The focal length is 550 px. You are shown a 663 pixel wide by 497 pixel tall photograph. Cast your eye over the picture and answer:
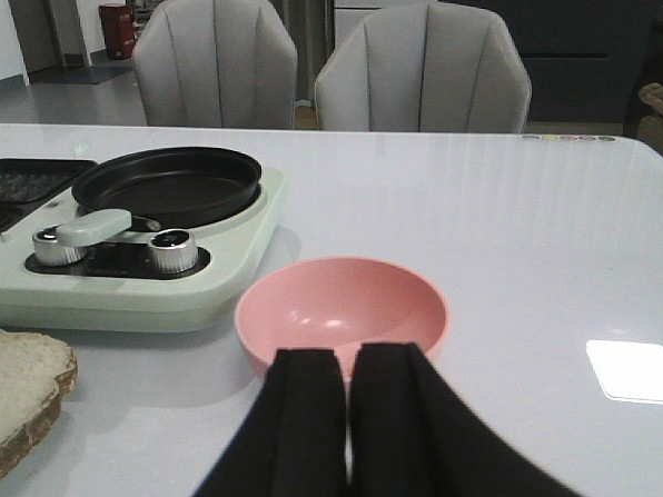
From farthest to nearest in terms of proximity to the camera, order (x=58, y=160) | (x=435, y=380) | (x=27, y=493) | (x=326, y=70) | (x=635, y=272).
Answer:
1. (x=326, y=70)
2. (x=58, y=160)
3. (x=635, y=272)
4. (x=27, y=493)
5. (x=435, y=380)

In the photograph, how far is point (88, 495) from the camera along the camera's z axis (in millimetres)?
295

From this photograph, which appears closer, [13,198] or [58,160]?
[13,198]

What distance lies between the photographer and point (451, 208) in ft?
2.012

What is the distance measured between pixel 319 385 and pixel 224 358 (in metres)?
0.310

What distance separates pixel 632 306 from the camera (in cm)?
44.0

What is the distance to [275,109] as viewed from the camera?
1.702 metres

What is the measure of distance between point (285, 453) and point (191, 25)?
70.83 inches

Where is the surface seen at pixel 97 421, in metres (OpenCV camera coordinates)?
(-0.143, 0.106, 0.341)

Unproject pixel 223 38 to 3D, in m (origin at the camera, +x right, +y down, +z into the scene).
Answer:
(-0.338, -0.655, 1.703)

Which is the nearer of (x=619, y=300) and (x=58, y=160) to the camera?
(x=619, y=300)

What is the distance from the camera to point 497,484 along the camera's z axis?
6.7 cm

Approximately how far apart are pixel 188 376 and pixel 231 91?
1.505 m

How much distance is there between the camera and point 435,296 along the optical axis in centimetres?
36.0

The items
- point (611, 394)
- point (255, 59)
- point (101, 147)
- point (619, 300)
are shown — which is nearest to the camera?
point (611, 394)

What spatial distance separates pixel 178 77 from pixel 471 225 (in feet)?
4.495

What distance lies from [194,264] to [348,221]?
234 millimetres

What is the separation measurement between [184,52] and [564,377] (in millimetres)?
1599

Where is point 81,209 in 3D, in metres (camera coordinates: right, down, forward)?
(-0.214, -0.034, 0.474)

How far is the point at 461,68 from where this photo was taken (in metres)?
1.237

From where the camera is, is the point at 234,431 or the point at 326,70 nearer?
the point at 234,431

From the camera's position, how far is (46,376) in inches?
12.70

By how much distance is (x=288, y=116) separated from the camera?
168.6cm
